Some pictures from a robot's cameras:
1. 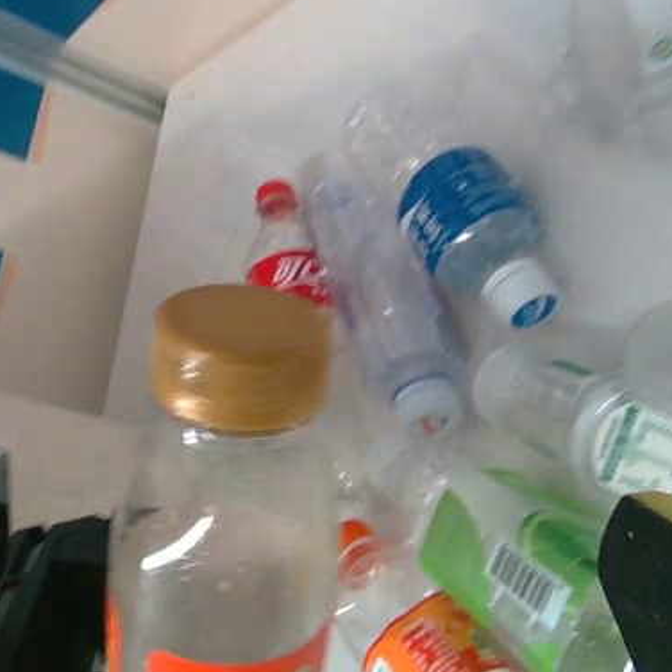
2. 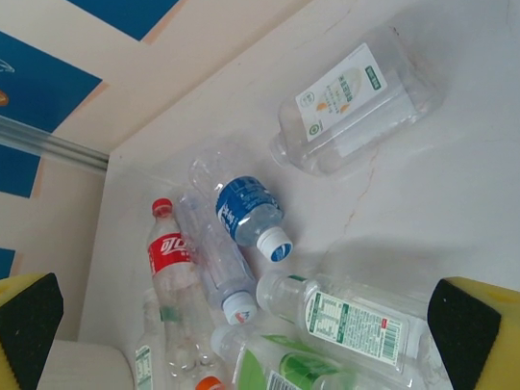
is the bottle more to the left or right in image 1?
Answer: left
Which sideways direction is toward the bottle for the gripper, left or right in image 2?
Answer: right
